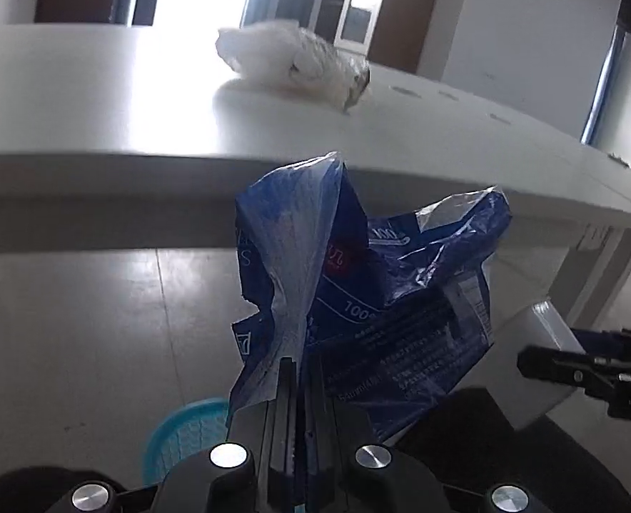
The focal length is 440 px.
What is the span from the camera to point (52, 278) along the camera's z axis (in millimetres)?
1184

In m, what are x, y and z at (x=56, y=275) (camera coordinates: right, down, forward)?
(-0.807, 0.056, 1.203)

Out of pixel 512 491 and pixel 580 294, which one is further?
pixel 580 294

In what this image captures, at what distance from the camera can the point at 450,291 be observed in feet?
0.502

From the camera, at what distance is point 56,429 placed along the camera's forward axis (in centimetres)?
76.5

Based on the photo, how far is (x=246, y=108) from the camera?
1.142 ft

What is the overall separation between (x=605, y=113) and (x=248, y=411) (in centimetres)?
597.4

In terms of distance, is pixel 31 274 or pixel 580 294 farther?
pixel 31 274

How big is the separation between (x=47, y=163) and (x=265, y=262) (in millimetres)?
139

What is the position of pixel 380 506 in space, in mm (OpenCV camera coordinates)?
(12, 46, 71)

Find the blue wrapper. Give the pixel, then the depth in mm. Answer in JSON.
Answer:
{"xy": [364, 308], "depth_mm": 132}

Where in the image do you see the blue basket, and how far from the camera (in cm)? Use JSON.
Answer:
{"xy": [182, 429], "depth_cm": 65.2}

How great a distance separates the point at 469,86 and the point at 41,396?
2.765 metres

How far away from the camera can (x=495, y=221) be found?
0.172m

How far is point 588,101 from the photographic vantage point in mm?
2997

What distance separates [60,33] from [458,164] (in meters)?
0.850

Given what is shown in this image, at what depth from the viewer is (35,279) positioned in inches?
45.35

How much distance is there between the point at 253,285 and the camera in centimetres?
14.2

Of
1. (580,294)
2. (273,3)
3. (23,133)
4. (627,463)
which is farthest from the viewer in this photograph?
(273,3)
